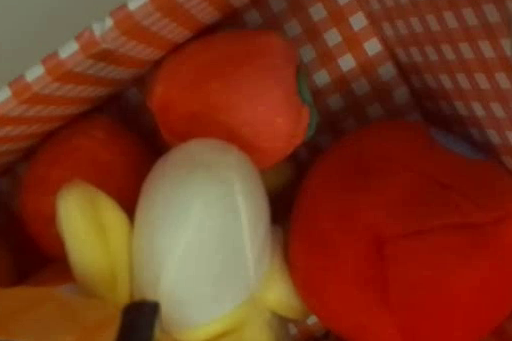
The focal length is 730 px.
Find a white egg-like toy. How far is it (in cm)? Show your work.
Location: (203, 232)
Opposite edges: (198, 139), (203, 326)
Size in pixels = √((203 - 198)² + (326 - 139)²) = 187 px
Real size ≈ 5.8 cm
Distance from the camera = focal length · real size / size in pixels = 730 · 5.8 / 187 = 22.6 cm
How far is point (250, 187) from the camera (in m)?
0.227
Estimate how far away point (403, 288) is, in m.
0.224
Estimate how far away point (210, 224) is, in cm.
22.1
